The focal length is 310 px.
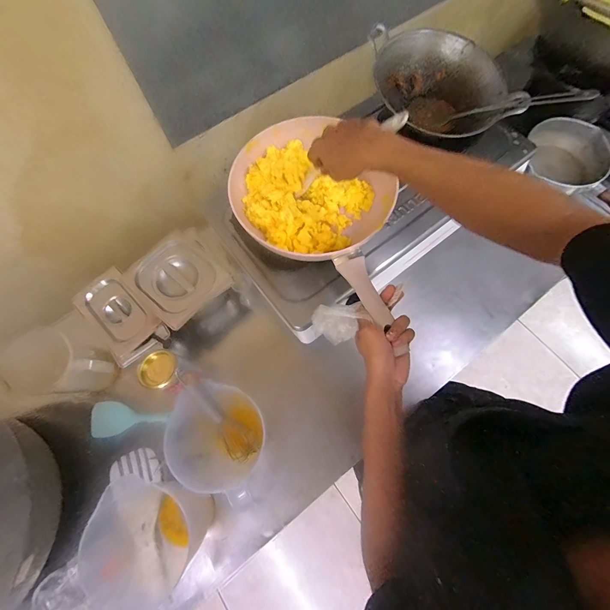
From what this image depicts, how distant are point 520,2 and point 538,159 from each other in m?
0.399

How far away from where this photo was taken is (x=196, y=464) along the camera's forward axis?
51.0 cm

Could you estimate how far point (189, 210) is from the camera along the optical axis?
43.56 inches

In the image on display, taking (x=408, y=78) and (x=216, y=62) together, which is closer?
(x=408, y=78)

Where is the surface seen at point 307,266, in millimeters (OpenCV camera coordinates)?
(6, -76, 609)

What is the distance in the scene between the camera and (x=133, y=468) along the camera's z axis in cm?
59.9

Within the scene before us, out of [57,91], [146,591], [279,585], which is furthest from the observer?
[279,585]

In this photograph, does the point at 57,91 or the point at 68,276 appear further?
the point at 68,276

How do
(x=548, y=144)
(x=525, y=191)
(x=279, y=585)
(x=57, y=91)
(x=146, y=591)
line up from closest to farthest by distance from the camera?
1. (x=525, y=191)
2. (x=146, y=591)
3. (x=57, y=91)
4. (x=548, y=144)
5. (x=279, y=585)

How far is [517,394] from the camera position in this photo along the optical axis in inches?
56.29

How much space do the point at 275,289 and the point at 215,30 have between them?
81.1 centimetres

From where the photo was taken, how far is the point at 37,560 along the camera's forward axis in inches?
20.33

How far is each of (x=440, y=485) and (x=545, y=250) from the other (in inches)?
12.35

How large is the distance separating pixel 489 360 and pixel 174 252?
1.507 meters

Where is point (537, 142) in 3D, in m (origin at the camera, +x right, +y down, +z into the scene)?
(0.625, -0.437, 0.821)

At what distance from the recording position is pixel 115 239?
105.5 centimetres

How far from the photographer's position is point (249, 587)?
51.14 inches

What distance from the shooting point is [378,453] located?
0.405 meters

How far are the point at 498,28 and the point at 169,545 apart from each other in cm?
153.2

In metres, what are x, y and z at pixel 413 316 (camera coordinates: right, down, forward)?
(0.250, 0.027, 0.705)

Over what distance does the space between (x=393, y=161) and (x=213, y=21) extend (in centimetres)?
82.7

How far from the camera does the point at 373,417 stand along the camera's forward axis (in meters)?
0.410

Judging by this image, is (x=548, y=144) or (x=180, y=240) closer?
(x=180, y=240)
